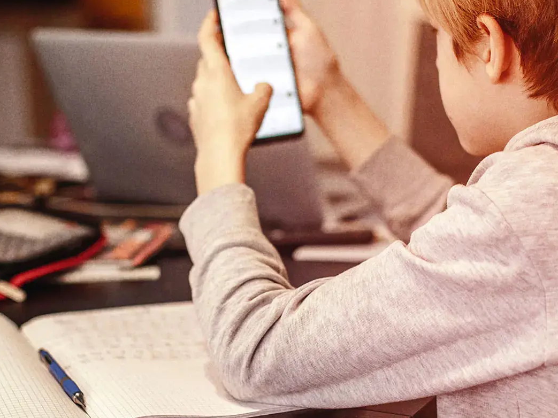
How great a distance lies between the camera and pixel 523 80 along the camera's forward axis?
705mm

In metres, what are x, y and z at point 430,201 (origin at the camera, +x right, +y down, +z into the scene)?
(0.20, -0.01, 1.09)

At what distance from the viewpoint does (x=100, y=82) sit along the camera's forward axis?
3.96 feet

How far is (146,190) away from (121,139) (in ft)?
0.35

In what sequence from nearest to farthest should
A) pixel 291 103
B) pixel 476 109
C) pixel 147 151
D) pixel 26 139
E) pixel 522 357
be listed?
pixel 522 357 → pixel 476 109 → pixel 291 103 → pixel 147 151 → pixel 26 139

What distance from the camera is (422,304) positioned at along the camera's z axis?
0.62m

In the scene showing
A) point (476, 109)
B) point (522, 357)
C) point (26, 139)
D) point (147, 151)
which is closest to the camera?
point (522, 357)

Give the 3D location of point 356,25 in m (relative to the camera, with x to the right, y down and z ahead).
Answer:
(0.20, -0.47, 2.13)

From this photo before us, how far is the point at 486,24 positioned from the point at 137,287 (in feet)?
1.80

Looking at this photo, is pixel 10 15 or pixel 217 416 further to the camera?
pixel 10 15

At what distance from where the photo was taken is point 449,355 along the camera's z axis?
0.63 metres

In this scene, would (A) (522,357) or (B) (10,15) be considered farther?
(B) (10,15)

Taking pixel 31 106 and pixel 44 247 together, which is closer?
pixel 44 247

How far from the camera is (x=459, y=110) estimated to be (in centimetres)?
75

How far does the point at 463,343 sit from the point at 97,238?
0.60 metres

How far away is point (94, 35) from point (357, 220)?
477 mm

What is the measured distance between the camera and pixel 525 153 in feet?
2.00

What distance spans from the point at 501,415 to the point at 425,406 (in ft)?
0.27

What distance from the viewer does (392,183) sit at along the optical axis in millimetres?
1101

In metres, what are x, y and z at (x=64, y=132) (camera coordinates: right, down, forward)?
(-0.49, -0.18, 1.90)

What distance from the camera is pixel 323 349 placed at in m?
0.65

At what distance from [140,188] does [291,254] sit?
1.12 ft

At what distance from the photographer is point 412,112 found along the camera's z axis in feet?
4.62
